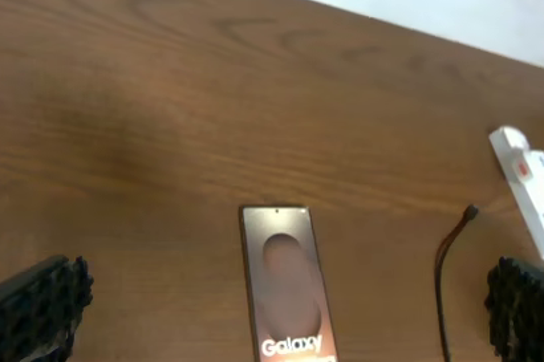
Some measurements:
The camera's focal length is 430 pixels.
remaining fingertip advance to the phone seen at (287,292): 9 in.
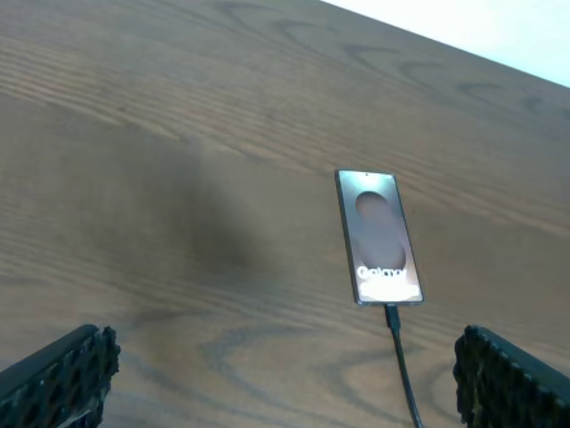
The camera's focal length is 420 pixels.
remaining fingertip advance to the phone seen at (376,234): 13 in.
